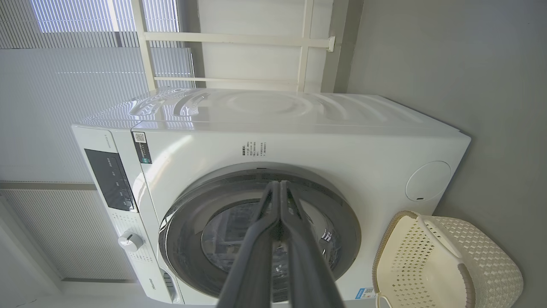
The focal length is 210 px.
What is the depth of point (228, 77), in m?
1.12
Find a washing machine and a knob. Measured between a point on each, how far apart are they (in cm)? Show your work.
Washing machine: pixel (186, 149), depth ≈ 38.6 cm
Knob: pixel (130, 241), depth ≈ 45.0 cm
Offset across the image ≈ 25.2 cm
Depth offset = 45.0 - 38.6 = 6.4 cm
Total distance = sqrt(offset across the image^2 + depth offset^2) = sqrt(25.2^2 + 6.4^2) = 26.0 cm
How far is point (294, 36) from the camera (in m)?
1.04
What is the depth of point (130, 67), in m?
1.08
